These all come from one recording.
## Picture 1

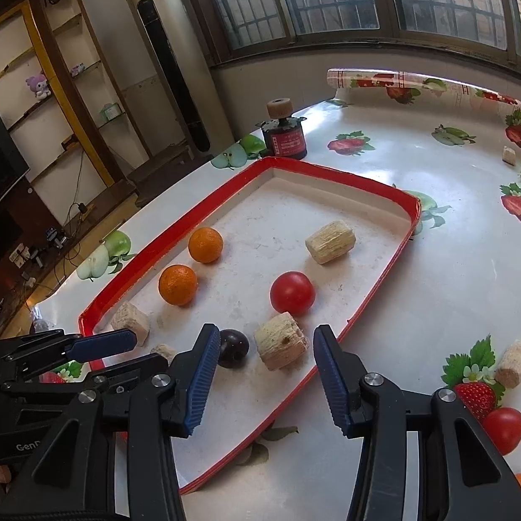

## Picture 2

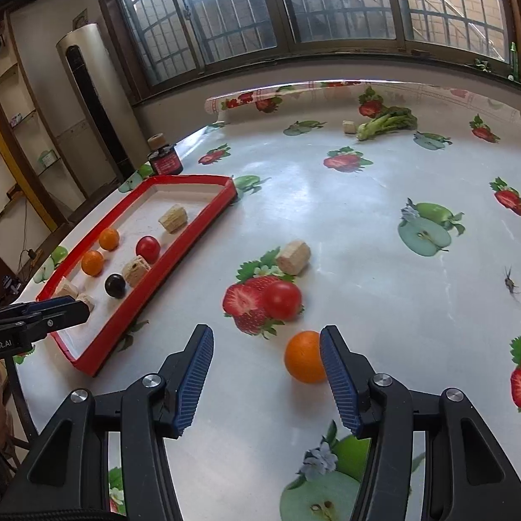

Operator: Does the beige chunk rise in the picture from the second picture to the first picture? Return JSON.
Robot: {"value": "no"}
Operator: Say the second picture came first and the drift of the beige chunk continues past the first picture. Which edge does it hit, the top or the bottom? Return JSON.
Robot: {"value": "the bottom"}
